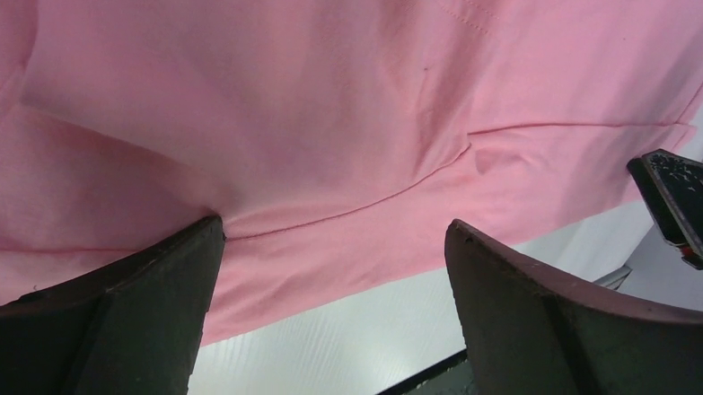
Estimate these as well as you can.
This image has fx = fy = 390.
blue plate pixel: Can't see any blue plate.
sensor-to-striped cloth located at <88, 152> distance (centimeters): Can't see any striped cloth.
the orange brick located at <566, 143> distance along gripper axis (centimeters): Not found.
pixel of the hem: <346, 211>
